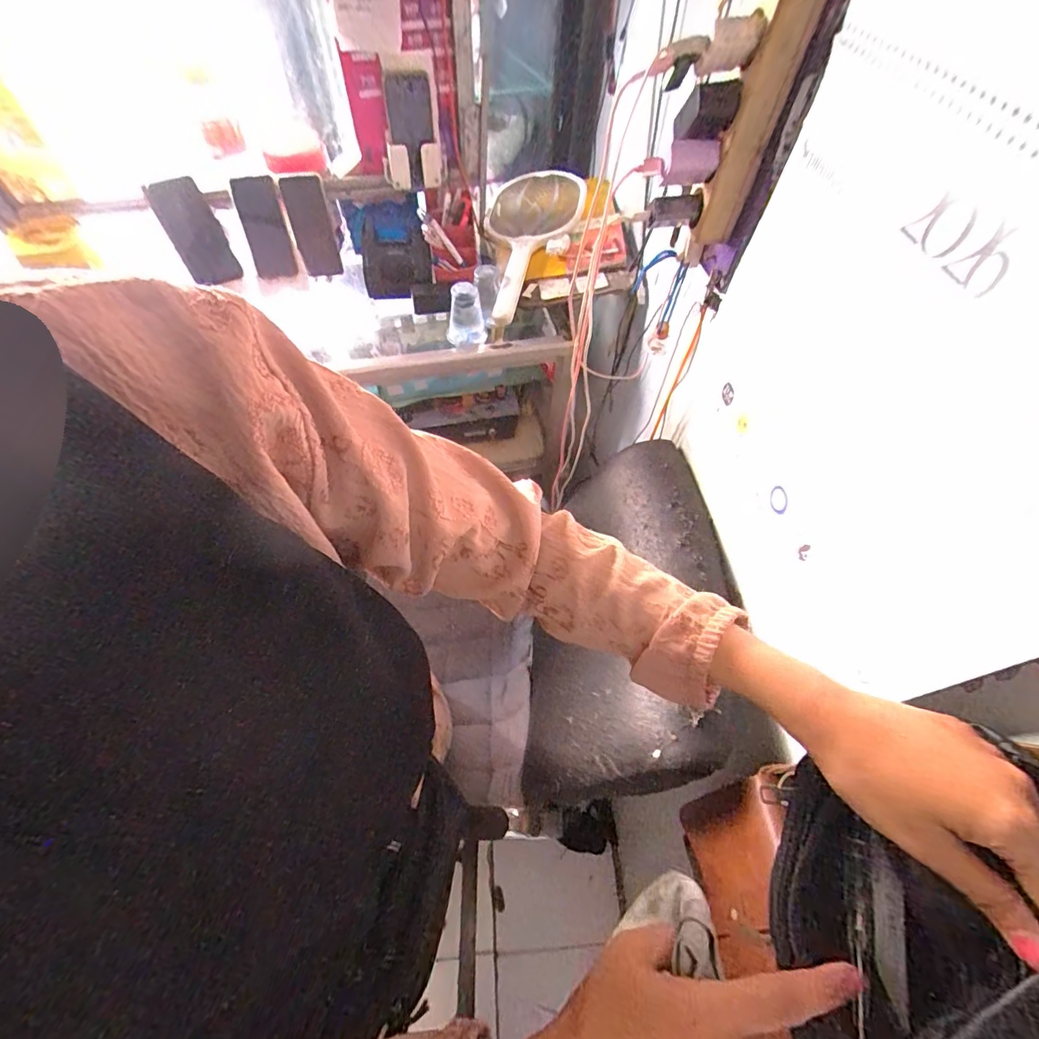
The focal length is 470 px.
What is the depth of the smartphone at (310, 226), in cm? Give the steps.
Edges: (297, 175), (329, 278)
True span across the view ≈ 20.9 cm
Apparent span = sqrt((329 - 297)^2 + (278 - 175)^2) = 108 px
Distance = focal length * true span / apparent span = 470 * 20.9 / 108 = 91.0 cm
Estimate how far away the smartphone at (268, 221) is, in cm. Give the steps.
Edges: (249, 176), (281, 281)
True span across the view ≈ 21.1 cm
Apparent span = sqrt((281 - 249)^2 + (281 - 176)^2) = 110 px
Distance = focal length * true span / apparent span = 470 * 21.1 / 110 = 90.2 cm
